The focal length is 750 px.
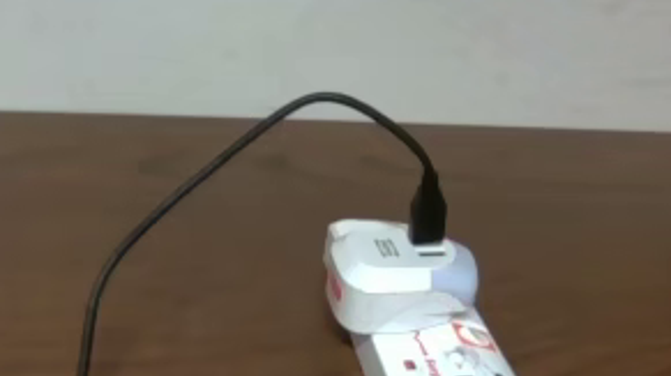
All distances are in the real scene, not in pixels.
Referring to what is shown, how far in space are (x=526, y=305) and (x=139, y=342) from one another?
0.707ft

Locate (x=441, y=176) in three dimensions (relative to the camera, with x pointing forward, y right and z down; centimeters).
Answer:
(56.2, 7.7, -0.8)

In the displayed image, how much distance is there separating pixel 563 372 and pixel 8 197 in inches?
13.52

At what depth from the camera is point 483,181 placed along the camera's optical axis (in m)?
0.567

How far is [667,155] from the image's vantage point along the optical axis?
649 millimetres

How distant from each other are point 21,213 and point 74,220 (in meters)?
0.034

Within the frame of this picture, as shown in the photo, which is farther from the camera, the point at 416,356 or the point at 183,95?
the point at 183,95

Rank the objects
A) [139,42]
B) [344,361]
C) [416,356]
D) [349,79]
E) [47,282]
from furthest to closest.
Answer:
[349,79]
[139,42]
[47,282]
[344,361]
[416,356]

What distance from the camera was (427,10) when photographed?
606 millimetres

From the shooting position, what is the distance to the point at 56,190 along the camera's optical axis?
474 mm

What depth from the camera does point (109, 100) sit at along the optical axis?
0.587 metres

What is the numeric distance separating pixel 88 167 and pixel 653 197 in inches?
16.27

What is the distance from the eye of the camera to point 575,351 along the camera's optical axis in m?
0.397

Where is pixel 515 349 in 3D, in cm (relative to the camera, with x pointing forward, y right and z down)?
(39.2, 9.3, 8.4)

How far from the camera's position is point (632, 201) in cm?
56.4

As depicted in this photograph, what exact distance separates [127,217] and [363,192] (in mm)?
162

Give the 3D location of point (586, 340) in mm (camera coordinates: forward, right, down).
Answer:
(407, 134, 82)

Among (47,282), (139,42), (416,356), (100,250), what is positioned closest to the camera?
(416,356)

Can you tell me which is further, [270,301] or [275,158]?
[275,158]

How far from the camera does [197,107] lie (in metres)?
0.605

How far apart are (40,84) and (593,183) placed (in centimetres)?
43.1

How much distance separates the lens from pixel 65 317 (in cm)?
36.5

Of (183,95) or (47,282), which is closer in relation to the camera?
(47,282)
